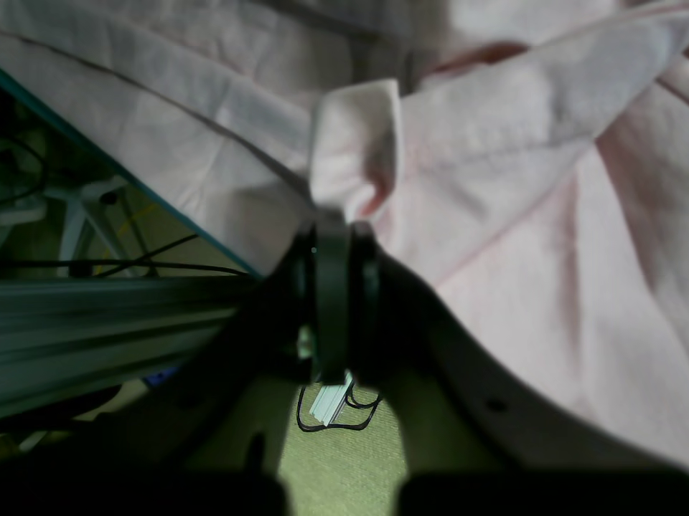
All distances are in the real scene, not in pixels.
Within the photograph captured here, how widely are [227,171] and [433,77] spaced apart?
0.455ft

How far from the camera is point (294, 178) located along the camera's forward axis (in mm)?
237

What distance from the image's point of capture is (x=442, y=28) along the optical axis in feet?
0.651

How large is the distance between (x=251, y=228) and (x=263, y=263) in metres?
0.024

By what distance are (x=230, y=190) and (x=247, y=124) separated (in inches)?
1.68

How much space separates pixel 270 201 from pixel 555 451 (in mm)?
216

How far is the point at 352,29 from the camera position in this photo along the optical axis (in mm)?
226

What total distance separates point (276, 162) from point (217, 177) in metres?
0.045

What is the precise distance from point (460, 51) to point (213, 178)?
16.6cm

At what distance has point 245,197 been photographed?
0.250 m

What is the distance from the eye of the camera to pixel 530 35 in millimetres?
188

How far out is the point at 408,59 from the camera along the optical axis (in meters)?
0.212

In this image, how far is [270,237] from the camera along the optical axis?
24.1cm

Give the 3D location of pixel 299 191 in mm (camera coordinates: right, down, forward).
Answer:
(-27, -40, 236)

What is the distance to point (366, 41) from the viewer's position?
223 millimetres

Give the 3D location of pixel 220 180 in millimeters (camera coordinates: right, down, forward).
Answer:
(-81, -51, 257)

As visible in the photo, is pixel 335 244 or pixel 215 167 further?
pixel 215 167

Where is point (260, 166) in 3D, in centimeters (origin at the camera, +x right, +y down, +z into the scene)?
(-5.3, -5.7, 24.7)

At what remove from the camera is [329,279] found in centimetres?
9.1
